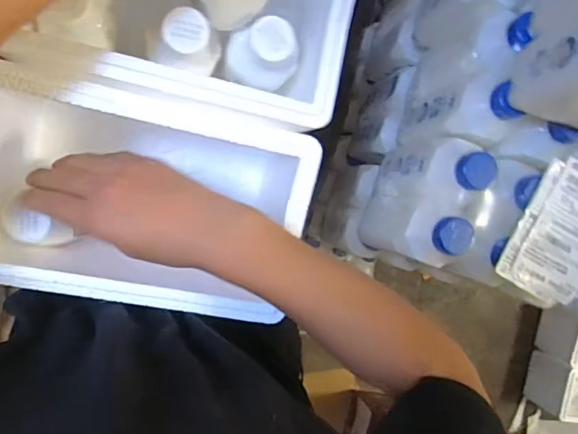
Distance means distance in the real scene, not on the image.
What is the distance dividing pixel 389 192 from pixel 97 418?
45.2 centimetres

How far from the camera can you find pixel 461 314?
5.083ft

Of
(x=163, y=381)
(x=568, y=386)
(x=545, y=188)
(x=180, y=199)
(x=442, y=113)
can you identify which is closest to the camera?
(x=163, y=381)

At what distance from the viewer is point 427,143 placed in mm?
543

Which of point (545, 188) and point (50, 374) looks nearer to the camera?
point (50, 374)

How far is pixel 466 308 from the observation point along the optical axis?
1.531 meters

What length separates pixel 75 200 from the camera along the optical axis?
0.337 m

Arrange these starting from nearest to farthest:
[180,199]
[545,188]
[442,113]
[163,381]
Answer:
[163,381]
[180,199]
[545,188]
[442,113]

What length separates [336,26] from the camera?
41.1 cm

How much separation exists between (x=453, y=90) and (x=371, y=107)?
0.262 meters

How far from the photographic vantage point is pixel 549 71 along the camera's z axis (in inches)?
16.38

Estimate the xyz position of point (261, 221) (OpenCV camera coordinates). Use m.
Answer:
(-0.021, 0.004, 0.354)

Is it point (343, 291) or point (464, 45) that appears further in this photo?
point (464, 45)

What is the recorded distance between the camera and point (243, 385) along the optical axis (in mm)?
298

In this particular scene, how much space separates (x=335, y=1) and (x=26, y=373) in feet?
1.220

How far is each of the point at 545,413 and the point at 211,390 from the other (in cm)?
166.6

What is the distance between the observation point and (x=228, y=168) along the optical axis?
1.746 feet

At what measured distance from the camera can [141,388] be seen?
0.263 metres

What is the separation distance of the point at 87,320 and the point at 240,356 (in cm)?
13.2

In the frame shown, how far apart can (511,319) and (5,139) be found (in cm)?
152.0

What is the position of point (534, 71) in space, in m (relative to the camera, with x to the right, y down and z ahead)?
(0.220, -0.130, 0.435)

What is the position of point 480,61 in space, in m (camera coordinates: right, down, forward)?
(0.201, -0.164, 0.509)

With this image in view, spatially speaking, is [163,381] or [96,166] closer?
[163,381]
